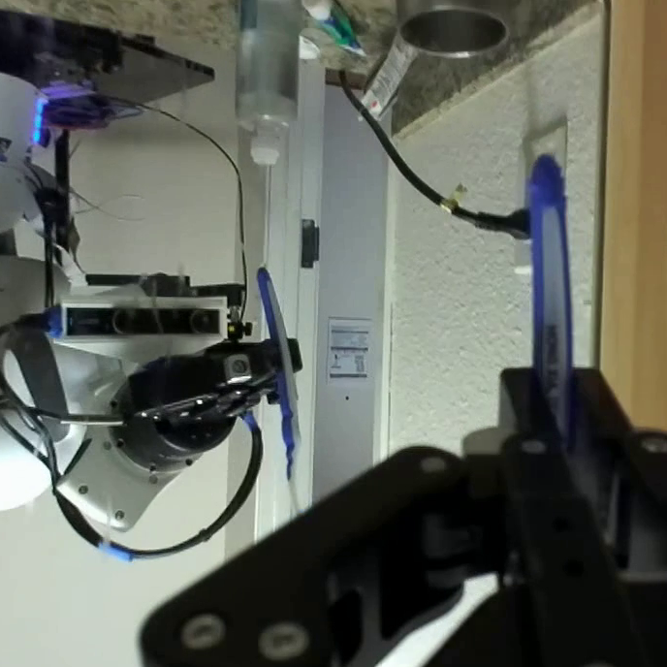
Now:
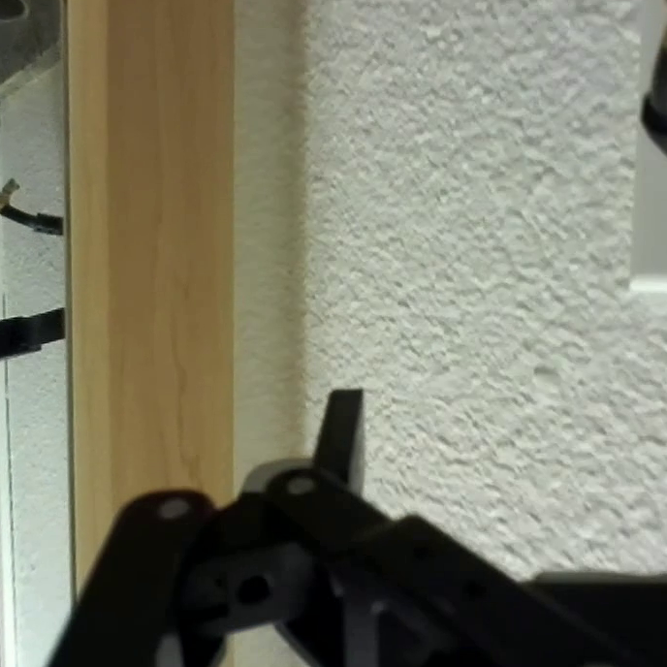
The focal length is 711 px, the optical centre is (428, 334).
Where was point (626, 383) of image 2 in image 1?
out of view
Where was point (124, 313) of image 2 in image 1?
[647, 253]
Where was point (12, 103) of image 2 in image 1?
[411, 141]
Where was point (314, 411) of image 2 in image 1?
out of view
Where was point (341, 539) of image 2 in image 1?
on the gripper
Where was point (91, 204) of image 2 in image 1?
[628, 165]
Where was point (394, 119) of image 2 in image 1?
out of view
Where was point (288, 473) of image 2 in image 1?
on the gripper
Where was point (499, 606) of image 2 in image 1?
on the gripper
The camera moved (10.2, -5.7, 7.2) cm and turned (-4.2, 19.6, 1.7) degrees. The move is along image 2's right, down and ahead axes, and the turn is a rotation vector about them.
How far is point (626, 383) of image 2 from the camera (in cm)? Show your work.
Same point in image 1: out of view, so can't triangulate
Depth by eye ≈ 22.4 cm
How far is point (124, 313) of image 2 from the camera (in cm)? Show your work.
Same point in image 1: (647, 253)
Lens distortion: small
Corrected for the turn = (647, 253) rotated by (4.2, -19.6, -1.7) degrees = (395, 201)
Disparity in x = 395 - 124 = 271 px
Pixels from centre = 395 - 428 = -33 px
Depth = (focal length · move right - pixels from centre · move ahead) / disparity = (711 · 10.2 - (-33) · 7.2) / 271 = (7252.2 - (-237.6)) / 271 = 7489.8 / 271 = 27.6 cm
